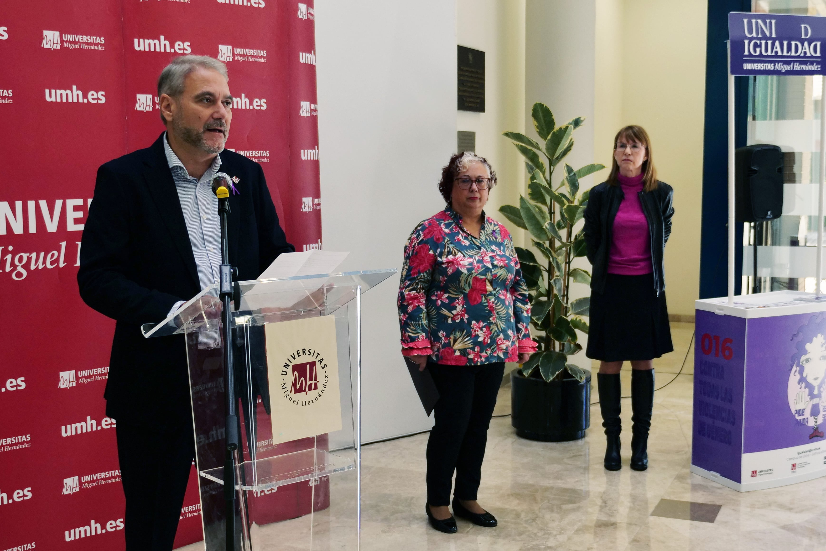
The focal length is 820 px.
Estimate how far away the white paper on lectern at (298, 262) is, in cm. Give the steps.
Endpoints: (259, 279), (348, 251)
True span ≈ 20.7 cm
Span in the image = √((348 - 259)² + (279 - 251)²) = 93 px
Depth = focal length × true span / span in the image = 820 × 20.7 / 93 = 182.5 cm
